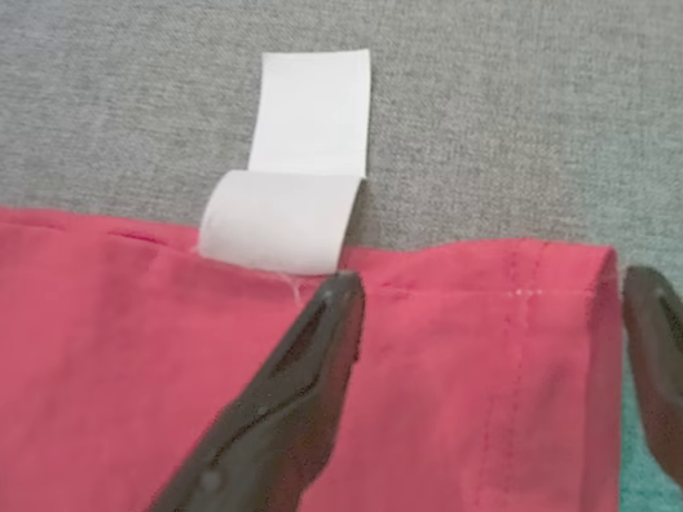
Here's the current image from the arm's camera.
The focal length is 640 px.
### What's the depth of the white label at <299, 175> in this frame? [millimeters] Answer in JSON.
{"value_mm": 140}

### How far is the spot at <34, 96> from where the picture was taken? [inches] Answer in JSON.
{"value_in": 6.5}

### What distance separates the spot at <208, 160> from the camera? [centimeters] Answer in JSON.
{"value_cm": 14.8}

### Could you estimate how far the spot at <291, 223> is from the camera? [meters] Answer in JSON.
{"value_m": 0.127}

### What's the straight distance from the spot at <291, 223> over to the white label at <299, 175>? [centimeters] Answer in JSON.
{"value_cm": 1.7}

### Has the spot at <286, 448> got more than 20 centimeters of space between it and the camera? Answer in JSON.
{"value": false}

